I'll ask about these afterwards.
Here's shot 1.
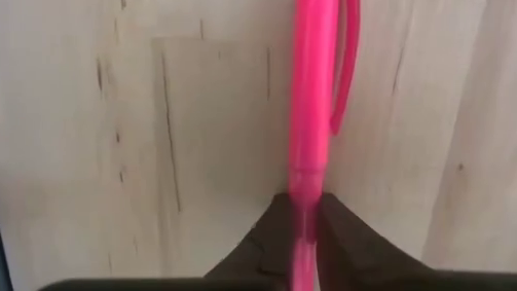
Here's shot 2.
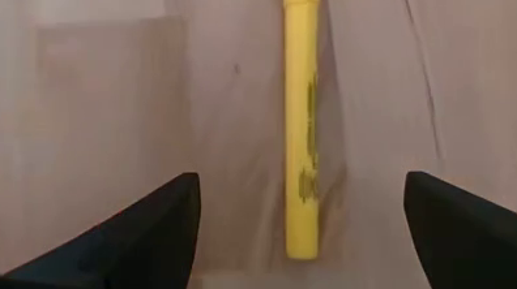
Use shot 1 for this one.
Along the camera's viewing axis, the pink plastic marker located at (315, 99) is 9.3 centimetres out.
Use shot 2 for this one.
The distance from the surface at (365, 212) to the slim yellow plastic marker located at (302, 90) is 4.2 centimetres.
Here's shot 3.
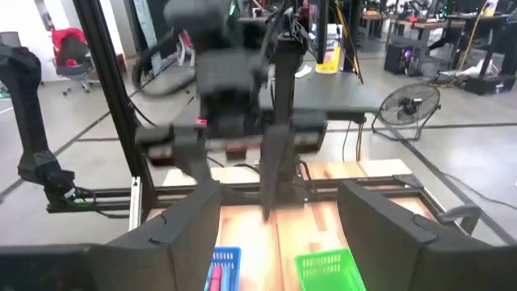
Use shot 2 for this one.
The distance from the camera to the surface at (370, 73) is 13.1 centimetres.
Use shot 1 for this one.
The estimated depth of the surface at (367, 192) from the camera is 10.8 centimetres.
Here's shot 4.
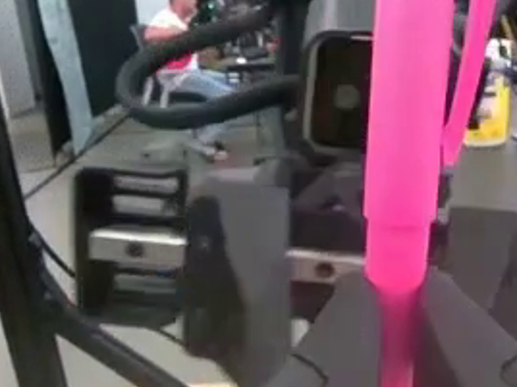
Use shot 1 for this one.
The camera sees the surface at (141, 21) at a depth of 9.6 centimetres.
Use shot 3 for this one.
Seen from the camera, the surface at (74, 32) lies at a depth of 446.8 centimetres.
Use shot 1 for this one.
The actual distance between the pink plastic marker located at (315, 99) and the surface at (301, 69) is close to 0.9 centimetres.
